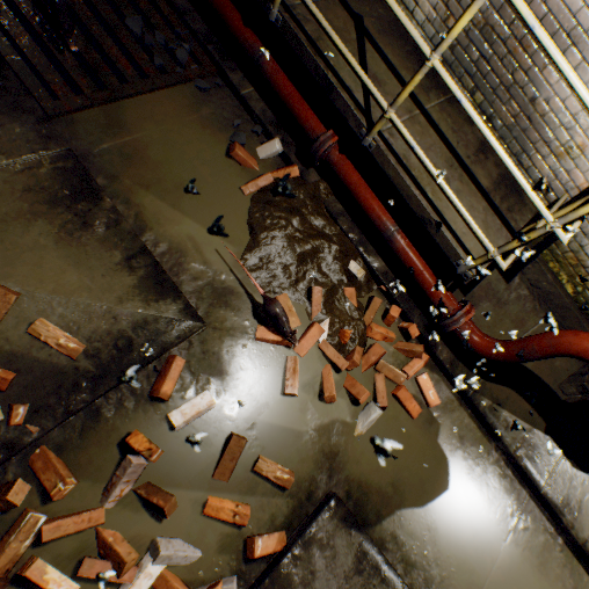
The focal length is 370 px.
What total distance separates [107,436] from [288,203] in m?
2.37

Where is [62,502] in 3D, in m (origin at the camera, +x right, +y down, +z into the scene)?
(-1.41, 1.28, 2.35)

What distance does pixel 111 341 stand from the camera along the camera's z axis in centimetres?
260

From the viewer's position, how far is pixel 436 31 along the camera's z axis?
11.4 ft

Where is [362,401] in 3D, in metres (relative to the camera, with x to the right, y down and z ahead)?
(0.60, 0.94, 3.19)

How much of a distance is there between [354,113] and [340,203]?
941 mm

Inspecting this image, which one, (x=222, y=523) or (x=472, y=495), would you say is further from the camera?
(x=472, y=495)

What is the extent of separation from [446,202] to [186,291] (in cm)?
228

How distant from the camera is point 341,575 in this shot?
104 inches

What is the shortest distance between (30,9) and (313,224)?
9.56 feet

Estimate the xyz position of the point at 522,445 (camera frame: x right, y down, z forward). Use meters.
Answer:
(2.37, 1.57, 3.66)

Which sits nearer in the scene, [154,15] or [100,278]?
[100,278]

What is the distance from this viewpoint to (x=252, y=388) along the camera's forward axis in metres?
2.98

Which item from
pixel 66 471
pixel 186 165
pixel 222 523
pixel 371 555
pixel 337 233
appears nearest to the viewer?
pixel 66 471

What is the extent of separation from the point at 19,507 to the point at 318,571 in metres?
1.95

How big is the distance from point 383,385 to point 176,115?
3120 millimetres

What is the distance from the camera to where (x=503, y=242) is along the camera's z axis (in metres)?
3.19

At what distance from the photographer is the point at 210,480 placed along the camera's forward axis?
267 cm

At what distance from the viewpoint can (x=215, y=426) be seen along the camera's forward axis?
2.80 metres

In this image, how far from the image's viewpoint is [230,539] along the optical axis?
2597mm

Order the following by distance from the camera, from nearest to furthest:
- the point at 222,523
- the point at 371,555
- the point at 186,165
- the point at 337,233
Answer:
the point at 222,523 → the point at 371,555 → the point at 186,165 → the point at 337,233

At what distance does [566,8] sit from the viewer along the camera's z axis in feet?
8.95
